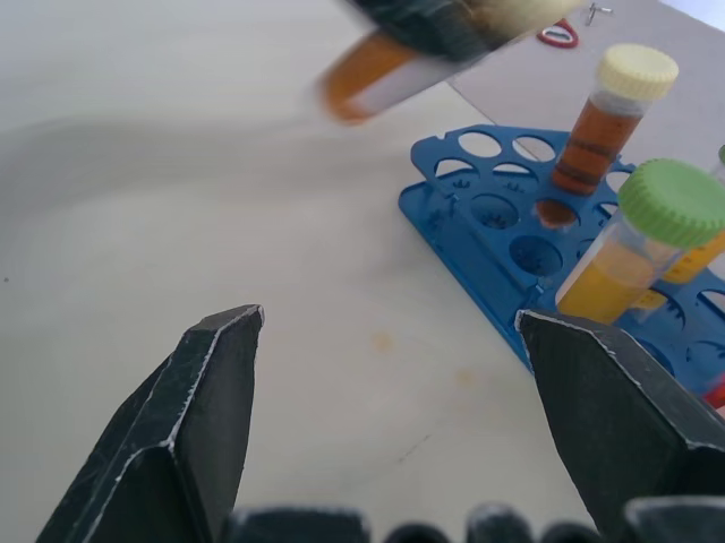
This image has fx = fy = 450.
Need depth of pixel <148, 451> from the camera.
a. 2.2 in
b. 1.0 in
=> a
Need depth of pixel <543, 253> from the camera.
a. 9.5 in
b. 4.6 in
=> a
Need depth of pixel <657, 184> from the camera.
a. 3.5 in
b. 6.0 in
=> b
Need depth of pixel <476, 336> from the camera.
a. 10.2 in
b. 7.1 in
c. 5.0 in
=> a
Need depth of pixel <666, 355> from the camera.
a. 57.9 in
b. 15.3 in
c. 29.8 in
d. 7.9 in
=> d
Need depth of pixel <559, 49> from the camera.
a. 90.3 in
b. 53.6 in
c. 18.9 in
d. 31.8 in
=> c
